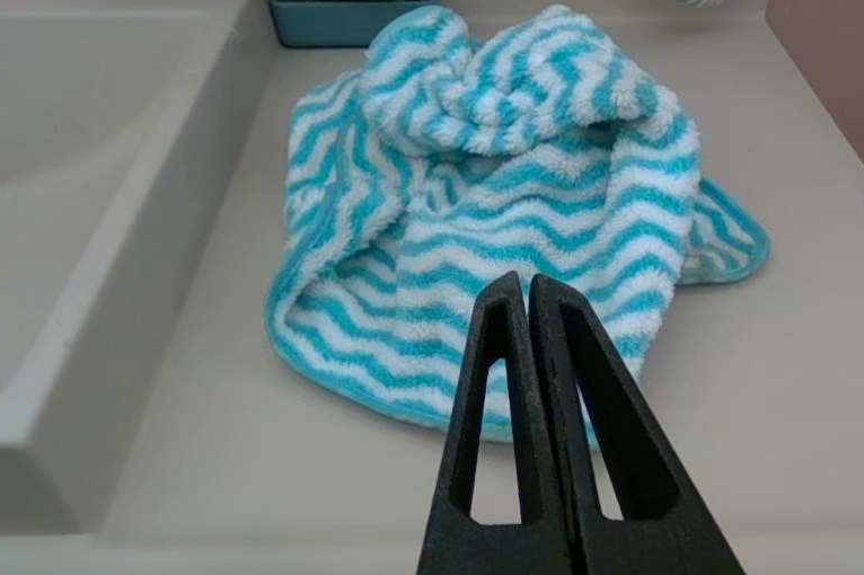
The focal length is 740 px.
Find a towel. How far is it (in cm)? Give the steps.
Position in the image: (494, 158)
Edge pixels: (304, 375), (654, 80)
Apparent size = √((654 − 304)² + (375 − 80)²) = 458 px
True size ≈ 19.1 cm
Depth = focal length × true size / apparent size = 740 × 19.1 / 458 = 30.9 cm
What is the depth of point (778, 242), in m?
0.363
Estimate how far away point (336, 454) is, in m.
0.288
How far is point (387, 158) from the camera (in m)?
0.346
